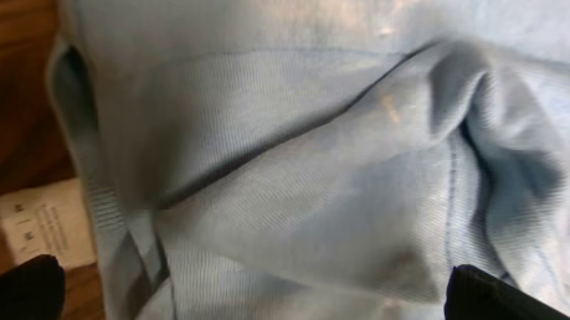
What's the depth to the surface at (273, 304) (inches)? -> 4.2 in
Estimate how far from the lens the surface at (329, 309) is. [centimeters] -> 11.1 cm
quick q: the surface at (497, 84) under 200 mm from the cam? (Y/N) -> Y
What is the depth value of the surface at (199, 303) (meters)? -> 0.105 m
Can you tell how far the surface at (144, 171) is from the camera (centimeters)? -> 10.6 cm
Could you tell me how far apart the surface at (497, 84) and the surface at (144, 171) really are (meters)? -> 0.095 m
